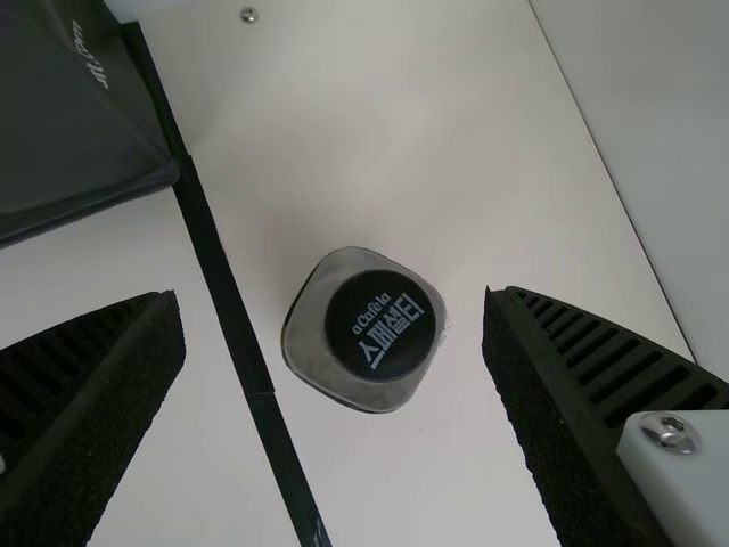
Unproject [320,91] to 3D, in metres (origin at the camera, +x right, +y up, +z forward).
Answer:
(-0.034, 0.137, 0.338)

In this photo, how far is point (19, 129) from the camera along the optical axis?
0.665 feet

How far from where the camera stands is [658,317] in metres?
0.341

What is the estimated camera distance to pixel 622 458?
0.205 ft

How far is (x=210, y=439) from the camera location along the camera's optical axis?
292mm

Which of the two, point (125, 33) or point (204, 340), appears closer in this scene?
point (204, 340)

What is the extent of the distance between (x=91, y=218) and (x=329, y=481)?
0.793 ft

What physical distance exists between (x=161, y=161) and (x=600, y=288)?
1.078 feet

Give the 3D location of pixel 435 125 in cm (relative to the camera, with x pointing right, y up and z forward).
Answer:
(5.4, 11.3, 34.4)

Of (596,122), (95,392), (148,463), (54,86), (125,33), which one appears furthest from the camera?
(596,122)

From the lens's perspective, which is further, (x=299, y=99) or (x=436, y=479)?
(x=299, y=99)

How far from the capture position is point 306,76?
0.338 meters

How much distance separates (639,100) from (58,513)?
1.209 ft

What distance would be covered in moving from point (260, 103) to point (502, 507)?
33.7cm

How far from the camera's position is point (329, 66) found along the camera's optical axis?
13.45 inches

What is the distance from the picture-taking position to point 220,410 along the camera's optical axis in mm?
296

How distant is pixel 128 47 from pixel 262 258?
184mm

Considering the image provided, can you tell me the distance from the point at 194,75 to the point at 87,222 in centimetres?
13.1

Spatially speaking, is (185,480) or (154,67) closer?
(185,480)

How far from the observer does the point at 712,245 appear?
0.961 feet

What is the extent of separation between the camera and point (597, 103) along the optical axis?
342mm

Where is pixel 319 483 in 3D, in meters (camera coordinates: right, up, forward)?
(-0.030, -0.140, 0.296)

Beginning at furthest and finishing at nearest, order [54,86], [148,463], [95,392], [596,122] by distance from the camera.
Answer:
[596,122]
[148,463]
[54,86]
[95,392]
